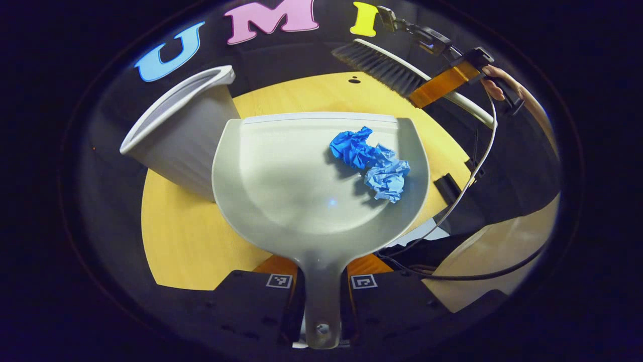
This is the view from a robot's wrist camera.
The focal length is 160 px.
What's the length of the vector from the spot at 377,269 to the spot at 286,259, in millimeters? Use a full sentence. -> Measured point to point, the spot at 377,269 and the spot at 286,259 are 64 mm apart.
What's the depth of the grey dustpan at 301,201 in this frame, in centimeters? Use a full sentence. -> Relative to the camera, the grey dustpan at 301,201 sits at a depth of 14.5 cm.
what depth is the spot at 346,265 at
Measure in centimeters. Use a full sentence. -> The camera is separated from the spot at 346,265 by 9.3 cm.
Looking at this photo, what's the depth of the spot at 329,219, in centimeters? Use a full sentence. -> The spot at 329,219 has a depth from the camera of 14.0 cm.
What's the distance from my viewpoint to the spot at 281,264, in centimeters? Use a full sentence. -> The spot at 281,264 is at a depth of 9.6 cm.
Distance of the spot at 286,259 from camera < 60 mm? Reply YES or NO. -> NO
